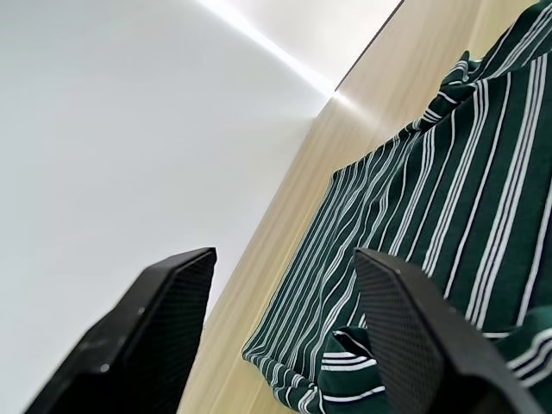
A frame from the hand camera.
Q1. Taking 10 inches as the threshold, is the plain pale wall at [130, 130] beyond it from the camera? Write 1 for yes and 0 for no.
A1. 1

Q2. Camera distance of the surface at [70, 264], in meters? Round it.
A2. about 0.55 meters

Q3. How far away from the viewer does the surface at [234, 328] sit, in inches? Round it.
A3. about 19 inches

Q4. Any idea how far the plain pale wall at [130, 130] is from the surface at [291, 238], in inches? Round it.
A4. about 20 inches

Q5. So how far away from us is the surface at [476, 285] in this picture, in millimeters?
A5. about 138 millimeters

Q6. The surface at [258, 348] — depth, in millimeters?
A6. about 351 millimeters

